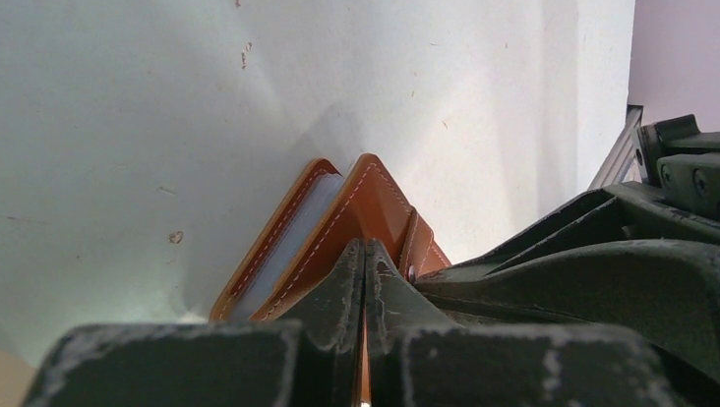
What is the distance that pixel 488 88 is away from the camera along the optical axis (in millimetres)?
245

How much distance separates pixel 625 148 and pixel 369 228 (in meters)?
0.532

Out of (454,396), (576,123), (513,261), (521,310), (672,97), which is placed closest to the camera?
(454,396)

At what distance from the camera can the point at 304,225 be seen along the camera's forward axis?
15.3 cm

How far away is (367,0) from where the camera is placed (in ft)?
0.524

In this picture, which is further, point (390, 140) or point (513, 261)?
point (390, 140)

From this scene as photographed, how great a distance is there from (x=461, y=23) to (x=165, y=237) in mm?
171

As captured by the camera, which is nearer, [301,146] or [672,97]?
[301,146]

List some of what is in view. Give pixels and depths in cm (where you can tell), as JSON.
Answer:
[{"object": "card holder", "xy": [375, 200], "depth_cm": 15.2}, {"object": "greyish pocket", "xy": [288, 248]}]

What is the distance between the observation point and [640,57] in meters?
0.536

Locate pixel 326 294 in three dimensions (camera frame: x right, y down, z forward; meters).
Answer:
(-0.007, 0.020, 0.093)

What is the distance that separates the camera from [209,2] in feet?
0.383

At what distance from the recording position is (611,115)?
0.467m

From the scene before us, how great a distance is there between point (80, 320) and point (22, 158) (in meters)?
0.044

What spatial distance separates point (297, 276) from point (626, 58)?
1.652ft

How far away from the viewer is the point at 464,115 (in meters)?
0.231

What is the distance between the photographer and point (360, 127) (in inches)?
6.79

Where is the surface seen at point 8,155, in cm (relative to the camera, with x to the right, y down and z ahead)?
(-7.7, -1.0, 9.3)
